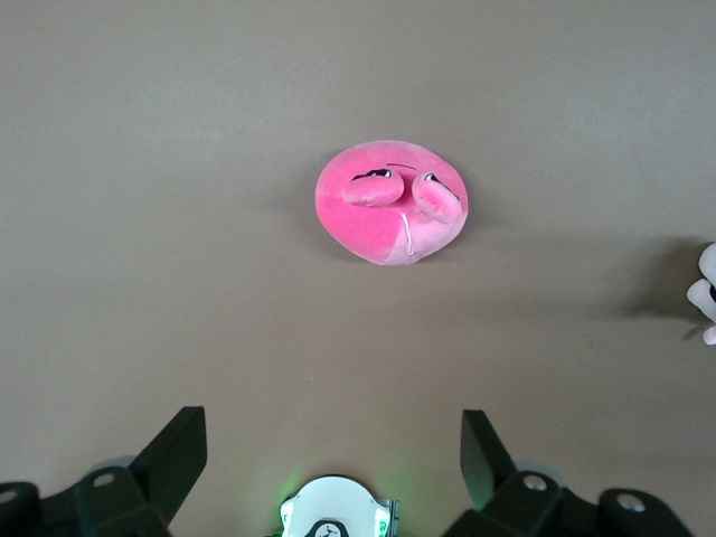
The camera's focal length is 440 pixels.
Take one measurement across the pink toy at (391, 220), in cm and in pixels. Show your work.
True span ≈ 14.8 cm
Opposite edges: (391, 141), (391, 264)
Span in the image = 264 - 141 = 123 px
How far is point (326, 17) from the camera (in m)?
0.55
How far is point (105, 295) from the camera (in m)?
0.65
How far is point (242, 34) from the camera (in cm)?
56.0
